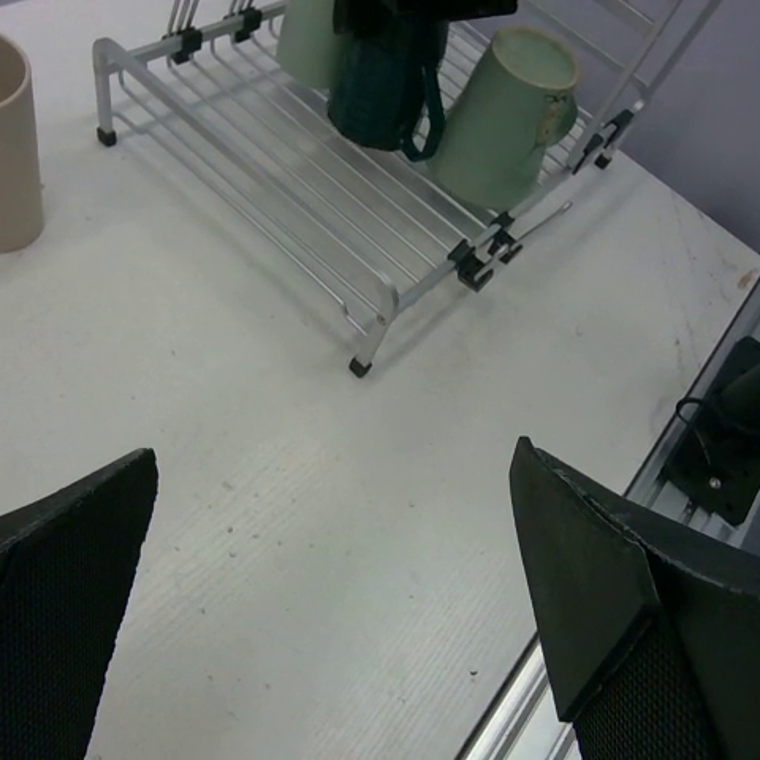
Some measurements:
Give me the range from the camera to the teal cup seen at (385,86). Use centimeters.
47.1 centimeters.
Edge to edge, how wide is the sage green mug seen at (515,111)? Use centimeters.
8.5 centimeters.
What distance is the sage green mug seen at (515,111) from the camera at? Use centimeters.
46.2 centimeters.
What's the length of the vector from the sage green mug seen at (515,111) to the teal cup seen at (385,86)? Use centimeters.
10.1 centimeters.
